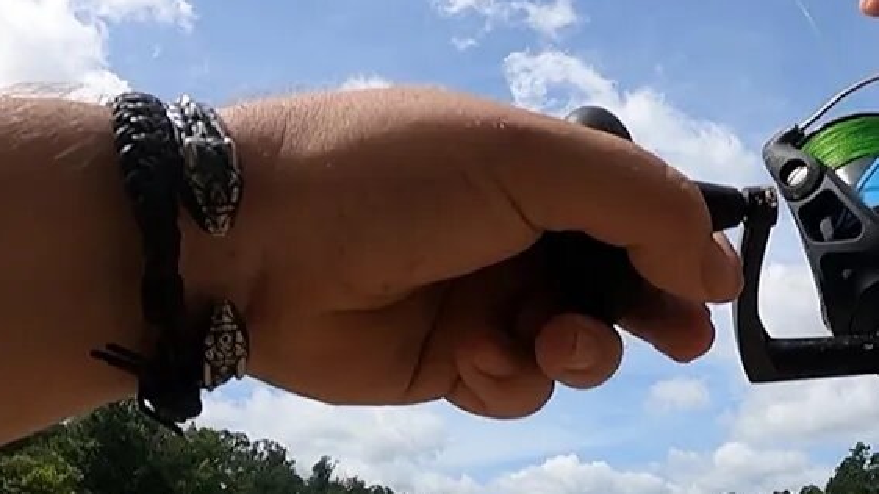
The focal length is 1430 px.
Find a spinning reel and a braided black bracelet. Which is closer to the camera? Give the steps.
Spinning reel: at (878, 277), depth ≈ 39.0 cm
Braided black bracelet: at (157, 196), depth ≈ 29.4 cm
Comparison: 29.4 < 39.0
Closer: braided black bracelet
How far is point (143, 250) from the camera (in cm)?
29.7
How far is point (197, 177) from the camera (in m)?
0.300
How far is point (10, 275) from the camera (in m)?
0.279
